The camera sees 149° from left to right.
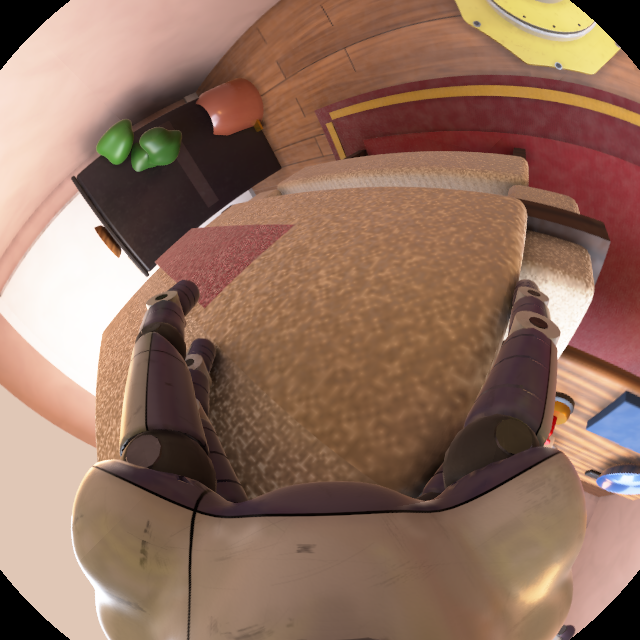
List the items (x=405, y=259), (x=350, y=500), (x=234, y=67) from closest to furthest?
(x=350, y=500) < (x=405, y=259) < (x=234, y=67)

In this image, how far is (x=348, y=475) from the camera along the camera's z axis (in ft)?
0.363

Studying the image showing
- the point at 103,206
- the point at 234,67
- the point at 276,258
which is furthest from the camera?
the point at 234,67

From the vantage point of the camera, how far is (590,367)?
0.254m

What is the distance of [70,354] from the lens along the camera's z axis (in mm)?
1141

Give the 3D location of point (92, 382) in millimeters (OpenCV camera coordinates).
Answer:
(-1823, 501, 1311)

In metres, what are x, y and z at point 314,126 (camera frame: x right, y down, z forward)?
(-0.029, -1.037, 1.025)

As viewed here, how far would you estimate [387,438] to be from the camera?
0.382 feet

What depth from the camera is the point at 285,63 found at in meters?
0.734

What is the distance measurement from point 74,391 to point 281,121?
8.258 ft

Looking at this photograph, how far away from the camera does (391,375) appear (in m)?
0.140

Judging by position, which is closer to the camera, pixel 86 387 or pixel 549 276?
pixel 549 276

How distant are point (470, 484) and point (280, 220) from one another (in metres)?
0.419

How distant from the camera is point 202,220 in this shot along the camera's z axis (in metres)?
1.214

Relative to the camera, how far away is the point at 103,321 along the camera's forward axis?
51.73 inches

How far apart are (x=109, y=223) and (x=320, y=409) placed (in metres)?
1.393

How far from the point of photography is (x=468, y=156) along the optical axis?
1.303 feet

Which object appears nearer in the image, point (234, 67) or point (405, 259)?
point (405, 259)

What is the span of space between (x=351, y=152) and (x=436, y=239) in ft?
3.667

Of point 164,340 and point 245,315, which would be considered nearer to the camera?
point 164,340

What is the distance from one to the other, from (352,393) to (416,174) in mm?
500

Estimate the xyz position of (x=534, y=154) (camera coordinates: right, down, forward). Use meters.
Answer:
(0.739, -0.570, 0.466)

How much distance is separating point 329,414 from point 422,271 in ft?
0.434
